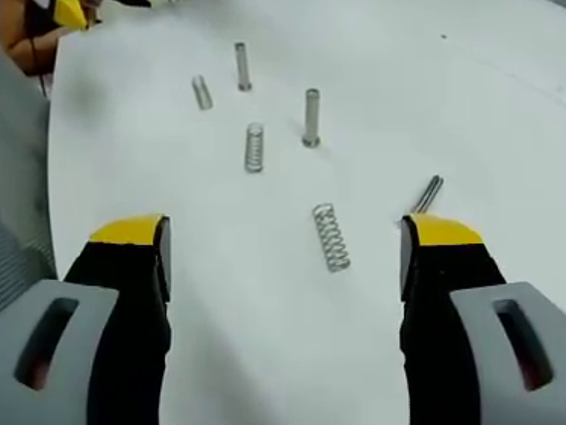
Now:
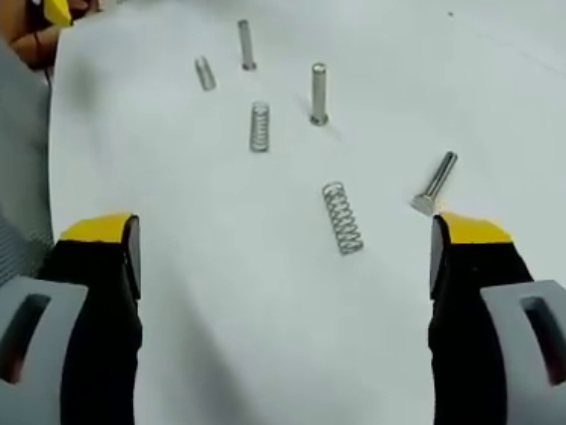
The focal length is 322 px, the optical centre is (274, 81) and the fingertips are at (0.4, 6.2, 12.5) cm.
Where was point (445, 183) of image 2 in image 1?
[431, 204]
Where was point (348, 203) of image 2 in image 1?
[337, 223]
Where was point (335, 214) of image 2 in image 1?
[324, 233]
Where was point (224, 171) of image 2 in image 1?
[221, 189]
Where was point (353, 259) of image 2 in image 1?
[341, 276]
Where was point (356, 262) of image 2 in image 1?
[344, 279]
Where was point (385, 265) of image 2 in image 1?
[371, 283]
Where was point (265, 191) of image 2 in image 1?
[259, 210]
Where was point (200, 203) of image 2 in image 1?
[197, 219]
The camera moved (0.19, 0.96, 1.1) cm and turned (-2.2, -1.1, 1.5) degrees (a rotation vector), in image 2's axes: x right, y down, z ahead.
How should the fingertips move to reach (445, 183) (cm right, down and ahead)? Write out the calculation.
In image 1: (431, 204)
Lens distortion: too large to triangulate
Depth ≈ 21.3 cm
Right of the camera ≈ 13.1 cm
Down from the camera ≈ 7.8 cm
Offset = (right, down, depth) - fingertips = (13.1, 7.8, 21.3) - (0.4, 6.2, 12.5) = (12.7, 1.6, 8.8) cm
Between the fingers? no
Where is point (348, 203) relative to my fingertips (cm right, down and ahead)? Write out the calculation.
In image 1: (337, 223)
Lens distortion: too large to triangulate
Depth ≈ 21.2 cm
Right of the camera ≈ 5.3 cm
Down from the camera ≈ 8.6 cm
Offset = (right, down, depth) - fingertips = (5.3, 8.6, 21.2) - (0.4, 6.2, 12.5) = (4.9, 2.4, 8.7) cm
Between the fingers? no
